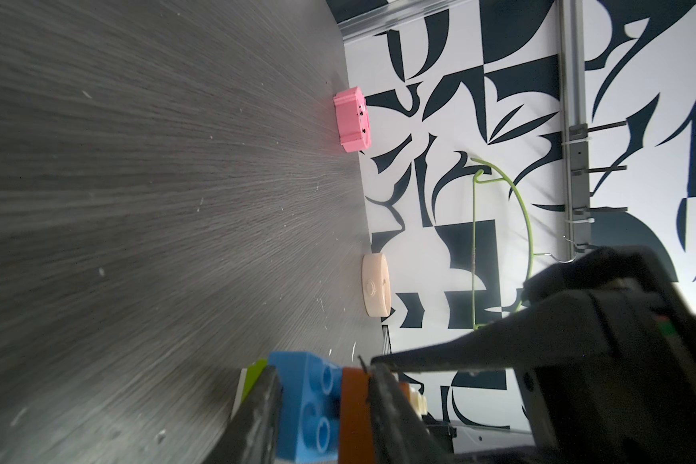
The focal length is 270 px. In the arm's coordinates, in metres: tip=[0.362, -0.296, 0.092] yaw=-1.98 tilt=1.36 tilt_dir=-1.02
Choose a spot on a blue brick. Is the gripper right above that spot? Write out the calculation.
Blue brick: pixel (311, 377)
Going straight down, the gripper lands at: (320, 381)
Offset right in the picture ≈ -0.004 m
Offset up in the picture ≈ 0.001 m
Picture right, in the arm's axes = (cos(yaw), sin(yaw)) = (cos(-1.98), sin(-1.98)) = (-0.398, -0.917)
Picture up, in the arm's axes = (-sin(yaw), cos(yaw)) = (0.917, -0.398)
Move = offset right × picture right + offset up × picture up = -0.004 × (-0.398, -0.917) + 0.001 × (0.917, -0.398) = (0.003, 0.003) m
Goal = tip + move = (0.362, -0.296) + (0.003, 0.003) = (0.365, -0.293) m
Length of the move = √(0.003² + 0.003²) = 0.004 m
Lined up (within 0.02 m)? 0.004 < 0.02, so yes
